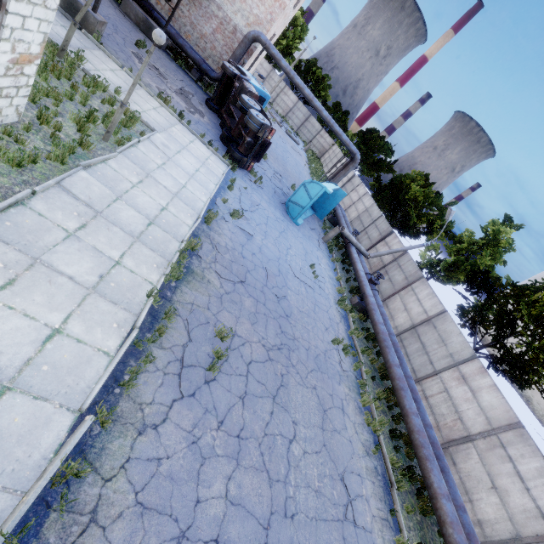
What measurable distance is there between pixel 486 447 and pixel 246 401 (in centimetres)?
1001

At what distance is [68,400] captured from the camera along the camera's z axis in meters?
4.10

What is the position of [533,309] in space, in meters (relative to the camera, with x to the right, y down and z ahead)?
(13.57, 1.96, 14.12)

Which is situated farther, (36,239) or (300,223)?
(300,223)

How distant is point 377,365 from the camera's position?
1335 cm

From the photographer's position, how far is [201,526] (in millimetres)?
4371

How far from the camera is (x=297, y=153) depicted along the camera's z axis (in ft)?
115

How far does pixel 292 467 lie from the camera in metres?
6.30

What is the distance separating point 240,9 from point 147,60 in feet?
58.2

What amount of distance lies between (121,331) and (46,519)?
8.97 feet

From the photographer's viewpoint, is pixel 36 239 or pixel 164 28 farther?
pixel 164 28

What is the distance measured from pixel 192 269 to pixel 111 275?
7.45 feet

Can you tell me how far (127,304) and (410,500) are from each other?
10.5 metres

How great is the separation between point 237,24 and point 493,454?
28431 mm

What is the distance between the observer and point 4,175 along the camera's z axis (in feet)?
17.9

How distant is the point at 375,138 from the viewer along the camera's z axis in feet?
127

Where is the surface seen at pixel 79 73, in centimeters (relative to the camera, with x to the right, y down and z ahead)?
(-674, -695, 952)

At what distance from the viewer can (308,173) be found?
31.9 meters

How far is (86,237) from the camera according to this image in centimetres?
594

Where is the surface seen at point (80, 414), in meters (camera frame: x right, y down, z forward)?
(-2.90, 2.15, 4.11)

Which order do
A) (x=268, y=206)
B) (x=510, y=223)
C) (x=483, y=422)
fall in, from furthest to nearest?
(x=510, y=223)
(x=268, y=206)
(x=483, y=422)

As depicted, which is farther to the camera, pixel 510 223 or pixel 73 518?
pixel 510 223

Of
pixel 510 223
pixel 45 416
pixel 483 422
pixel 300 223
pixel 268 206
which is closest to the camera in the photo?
pixel 45 416
